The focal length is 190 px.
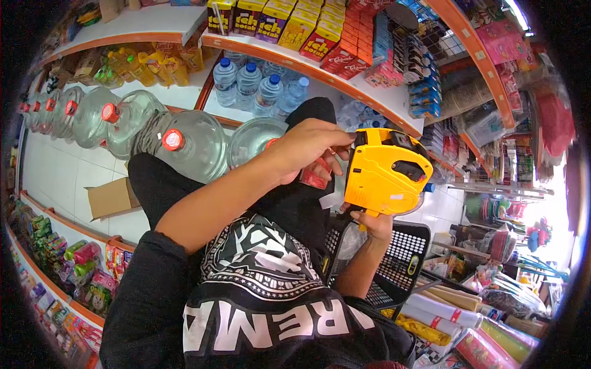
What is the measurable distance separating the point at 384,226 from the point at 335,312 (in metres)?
0.181

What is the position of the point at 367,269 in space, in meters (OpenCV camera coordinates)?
(0.160, 0.176, 0.356)

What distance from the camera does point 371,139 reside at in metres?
0.212

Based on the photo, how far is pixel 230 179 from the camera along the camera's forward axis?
0.208 metres

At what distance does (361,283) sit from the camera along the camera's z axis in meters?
0.357

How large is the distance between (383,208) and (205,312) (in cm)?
29.3

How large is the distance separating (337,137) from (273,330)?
22.7 cm

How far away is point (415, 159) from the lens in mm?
199

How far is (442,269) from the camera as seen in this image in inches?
50.06

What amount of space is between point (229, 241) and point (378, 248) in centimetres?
29.8

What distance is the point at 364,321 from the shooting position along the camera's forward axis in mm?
191

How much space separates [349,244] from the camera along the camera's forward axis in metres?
0.823

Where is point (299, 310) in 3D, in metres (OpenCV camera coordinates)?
(0.007, 0.145, 0.188)

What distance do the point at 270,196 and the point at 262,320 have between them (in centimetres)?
26.3

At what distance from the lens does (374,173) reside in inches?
9.26

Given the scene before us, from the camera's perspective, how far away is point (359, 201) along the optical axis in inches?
11.23

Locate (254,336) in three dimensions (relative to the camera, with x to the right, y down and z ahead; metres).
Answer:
(-0.039, 0.149, 0.142)
